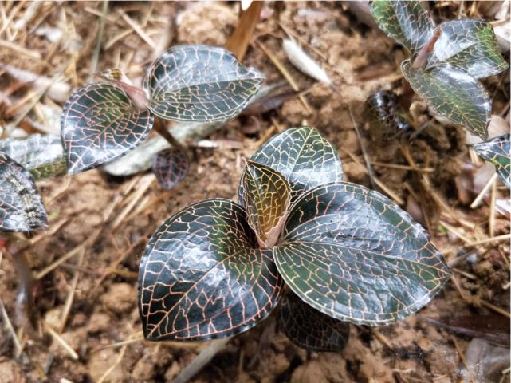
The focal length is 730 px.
| measured distance the velvety dark green leaf at pixel x=358, y=255 to the central leaf rosette at pixel x=289, y=249 | 2 centimetres |
| measured distance the spot at pixel x=489, y=298 to the spot at pixel x=215, y=310 | 10 centimetres |
| measured distance the spot at pixel x=456, y=108 to the spot at pixel x=221, y=105 | 7 centimetres |
| the velvety dark green leaf at pixel x=358, y=255 camera range | 19 centimetres |
| the central leaf rosette at pixel x=289, y=249 depth from viewpoint | 19 centimetres |
